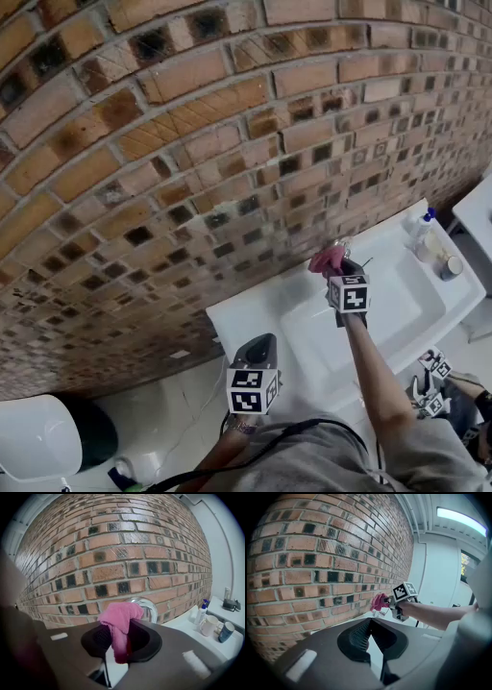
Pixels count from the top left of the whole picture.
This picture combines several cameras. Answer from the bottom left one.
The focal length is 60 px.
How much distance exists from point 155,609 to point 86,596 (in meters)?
0.234

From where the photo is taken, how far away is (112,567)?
0.600 ft

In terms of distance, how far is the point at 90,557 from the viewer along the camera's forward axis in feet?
0.549

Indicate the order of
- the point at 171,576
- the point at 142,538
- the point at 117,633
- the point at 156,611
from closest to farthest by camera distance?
the point at 117,633 → the point at 156,611 → the point at 142,538 → the point at 171,576

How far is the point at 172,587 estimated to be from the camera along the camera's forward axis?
22.5 centimetres

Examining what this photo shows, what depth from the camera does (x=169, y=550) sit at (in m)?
0.185

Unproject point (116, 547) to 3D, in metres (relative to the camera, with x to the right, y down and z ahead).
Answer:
(-0.021, -0.146, 0.169)

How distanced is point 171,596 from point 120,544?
0.313 m

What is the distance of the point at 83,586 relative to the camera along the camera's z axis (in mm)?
186

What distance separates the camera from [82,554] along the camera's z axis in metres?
0.161

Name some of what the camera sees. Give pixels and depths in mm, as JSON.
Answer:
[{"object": "cloth", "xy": [119, 622], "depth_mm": 81}, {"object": "curved faucet spout", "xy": [148, 607], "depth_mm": 137}]

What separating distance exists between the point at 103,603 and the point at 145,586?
0.169 m

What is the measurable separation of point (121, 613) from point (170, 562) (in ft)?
0.948

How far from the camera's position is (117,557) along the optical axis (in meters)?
0.177

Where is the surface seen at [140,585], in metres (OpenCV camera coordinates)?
(0.064, -0.018, 0.206)

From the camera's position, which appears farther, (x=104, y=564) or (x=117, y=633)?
(x=104, y=564)

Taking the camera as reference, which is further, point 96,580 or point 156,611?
point 96,580

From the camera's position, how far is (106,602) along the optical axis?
20.7 cm
